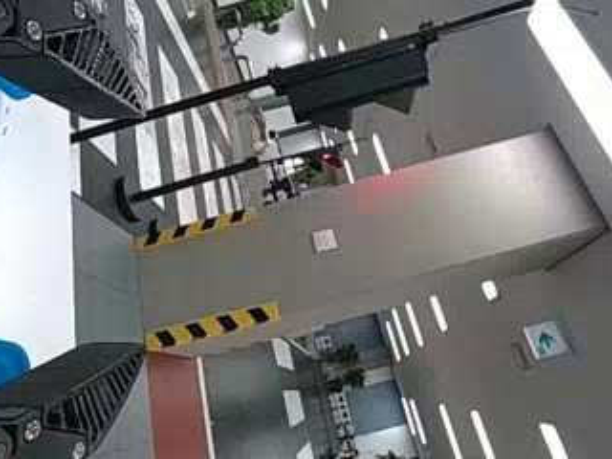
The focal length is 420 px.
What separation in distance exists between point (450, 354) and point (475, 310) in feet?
6.23

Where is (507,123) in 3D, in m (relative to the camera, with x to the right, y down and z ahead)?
(1.485, -0.784, 3.084)

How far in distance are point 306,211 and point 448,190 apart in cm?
86.0

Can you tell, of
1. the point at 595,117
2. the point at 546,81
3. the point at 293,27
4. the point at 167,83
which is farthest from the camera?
the point at 293,27

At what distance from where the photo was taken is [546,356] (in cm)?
295.9

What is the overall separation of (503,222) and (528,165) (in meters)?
0.42

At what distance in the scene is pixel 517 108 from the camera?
9.524 feet

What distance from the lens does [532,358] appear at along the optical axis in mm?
3688

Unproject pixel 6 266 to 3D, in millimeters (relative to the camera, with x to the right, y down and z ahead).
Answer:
(-357, 44, 481)

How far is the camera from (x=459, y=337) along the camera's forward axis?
567.2cm

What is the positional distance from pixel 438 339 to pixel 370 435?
458.1 cm

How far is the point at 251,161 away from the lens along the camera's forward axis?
8.978ft

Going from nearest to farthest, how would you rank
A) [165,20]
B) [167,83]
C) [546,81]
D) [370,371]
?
[546,81]
[167,83]
[165,20]
[370,371]

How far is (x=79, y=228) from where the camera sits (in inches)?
80.58

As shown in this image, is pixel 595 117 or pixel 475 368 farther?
pixel 475 368

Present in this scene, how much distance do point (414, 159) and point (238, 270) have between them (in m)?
3.77

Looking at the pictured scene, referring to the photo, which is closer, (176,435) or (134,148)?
(176,435)

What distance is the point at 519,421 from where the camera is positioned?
174.45 inches

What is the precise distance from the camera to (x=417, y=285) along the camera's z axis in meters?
2.58

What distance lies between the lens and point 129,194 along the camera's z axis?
2.73m

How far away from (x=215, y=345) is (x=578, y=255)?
2400mm

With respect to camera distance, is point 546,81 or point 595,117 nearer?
point 595,117

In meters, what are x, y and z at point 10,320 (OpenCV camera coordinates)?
(-0.340, 0.105, 0.465)
